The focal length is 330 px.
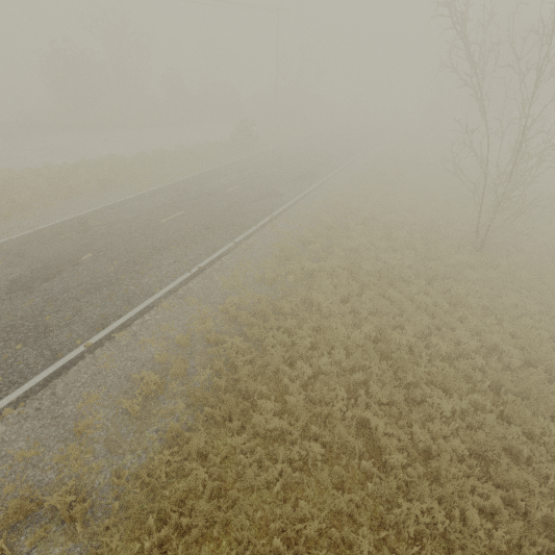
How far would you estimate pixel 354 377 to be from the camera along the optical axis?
30.0ft

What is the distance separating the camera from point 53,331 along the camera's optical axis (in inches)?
375

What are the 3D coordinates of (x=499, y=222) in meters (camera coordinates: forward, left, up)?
(18.49, -12.80, 3.21)

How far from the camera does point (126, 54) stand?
1329 inches

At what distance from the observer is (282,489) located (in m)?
7.01

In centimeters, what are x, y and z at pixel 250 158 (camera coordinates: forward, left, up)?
(2619, 212, 954)

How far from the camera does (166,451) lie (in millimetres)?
6705

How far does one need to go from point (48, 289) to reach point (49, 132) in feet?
85.0

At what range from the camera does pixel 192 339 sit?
994 centimetres

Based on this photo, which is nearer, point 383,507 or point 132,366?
point 383,507

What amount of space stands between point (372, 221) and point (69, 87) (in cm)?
3179

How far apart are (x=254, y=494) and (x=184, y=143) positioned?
99.5 ft

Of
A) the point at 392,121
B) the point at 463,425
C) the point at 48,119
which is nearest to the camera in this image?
the point at 463,425

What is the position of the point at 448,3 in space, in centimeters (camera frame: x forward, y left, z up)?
(1351, -747, 1197)

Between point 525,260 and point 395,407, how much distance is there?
1246cm

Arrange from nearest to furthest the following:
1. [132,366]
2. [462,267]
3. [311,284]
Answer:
[132,366], [311,284], [462,267]

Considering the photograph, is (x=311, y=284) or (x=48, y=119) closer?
(x=311, y=284)

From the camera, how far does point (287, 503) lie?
6.82 m

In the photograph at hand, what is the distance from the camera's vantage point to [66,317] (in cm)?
1002

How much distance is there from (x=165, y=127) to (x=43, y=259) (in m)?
28.2

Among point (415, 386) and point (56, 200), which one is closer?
point (415, 386)

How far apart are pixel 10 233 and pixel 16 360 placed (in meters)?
8.01

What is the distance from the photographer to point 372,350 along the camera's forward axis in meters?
9.57
